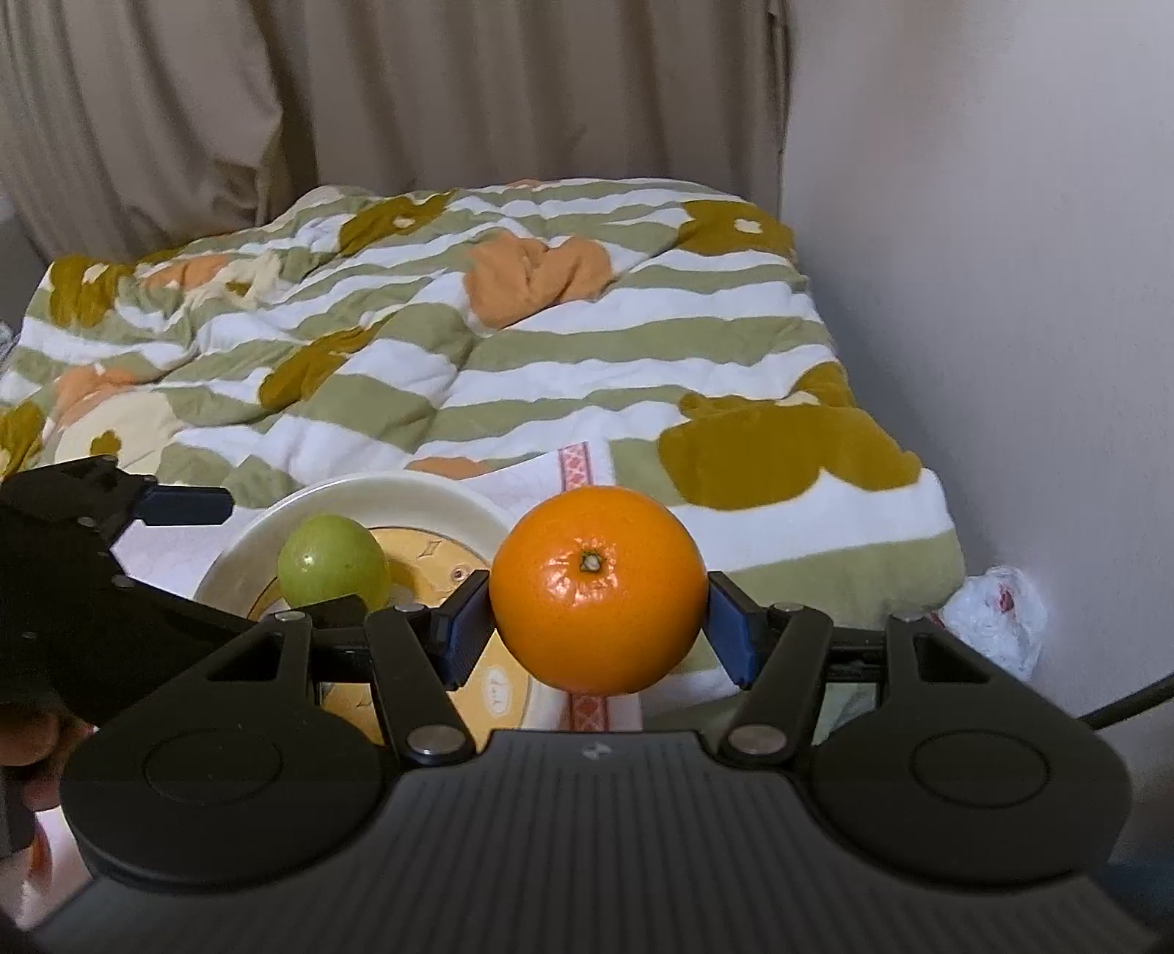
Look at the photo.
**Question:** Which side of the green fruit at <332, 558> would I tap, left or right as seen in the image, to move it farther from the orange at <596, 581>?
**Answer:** Right.

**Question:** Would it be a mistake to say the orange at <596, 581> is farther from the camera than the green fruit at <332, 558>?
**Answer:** Yes.

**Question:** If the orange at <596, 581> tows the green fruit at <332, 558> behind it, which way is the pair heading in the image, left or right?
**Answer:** Right.

